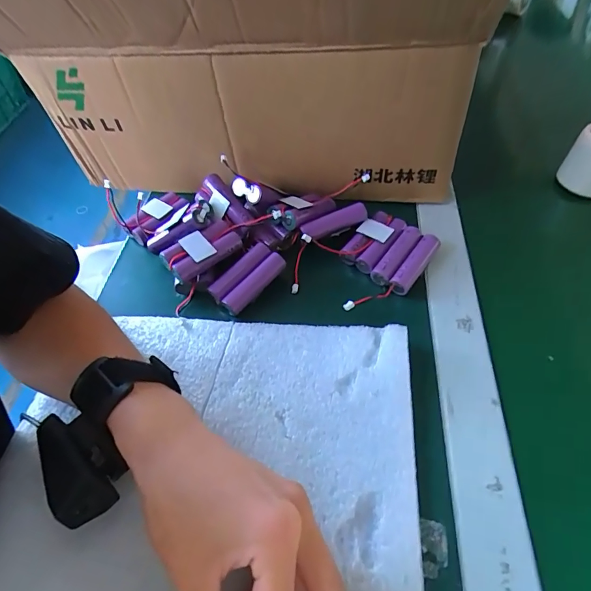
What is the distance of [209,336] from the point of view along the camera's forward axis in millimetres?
331

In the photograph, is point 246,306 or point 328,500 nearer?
point 328,500

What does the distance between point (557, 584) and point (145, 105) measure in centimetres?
91.7

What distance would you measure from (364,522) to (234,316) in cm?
18.6

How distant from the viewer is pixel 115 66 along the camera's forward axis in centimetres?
34.9

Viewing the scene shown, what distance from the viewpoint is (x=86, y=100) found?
1.236ft

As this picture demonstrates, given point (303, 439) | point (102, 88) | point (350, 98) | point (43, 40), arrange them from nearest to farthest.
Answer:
point (303, 439) → point (43, 40) → point (102, 88) → point (350, 98)

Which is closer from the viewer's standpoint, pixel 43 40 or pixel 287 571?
pixel 287 571

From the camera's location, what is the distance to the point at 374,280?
368 mm

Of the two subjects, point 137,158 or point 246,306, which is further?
point 137,158

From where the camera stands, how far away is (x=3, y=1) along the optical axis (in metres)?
0.293

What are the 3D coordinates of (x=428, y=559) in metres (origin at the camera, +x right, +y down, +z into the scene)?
(0.078, 0.155, 0.241)

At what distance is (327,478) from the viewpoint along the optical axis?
26.1 cm

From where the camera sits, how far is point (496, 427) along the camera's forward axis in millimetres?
285

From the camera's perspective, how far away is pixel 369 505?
252 millimetres

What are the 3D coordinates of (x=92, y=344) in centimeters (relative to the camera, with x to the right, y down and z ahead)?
(-14.0, 3.4, 28.2)

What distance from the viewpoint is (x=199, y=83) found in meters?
0.348

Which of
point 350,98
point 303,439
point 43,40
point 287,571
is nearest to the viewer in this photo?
point 287,571

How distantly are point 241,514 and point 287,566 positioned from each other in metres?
0.030

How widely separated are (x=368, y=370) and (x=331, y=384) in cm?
2.9

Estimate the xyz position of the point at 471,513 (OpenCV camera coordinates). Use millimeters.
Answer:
(110, 137, 256)

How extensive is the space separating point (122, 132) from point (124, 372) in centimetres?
26.5

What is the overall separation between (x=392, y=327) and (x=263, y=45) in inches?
9.31
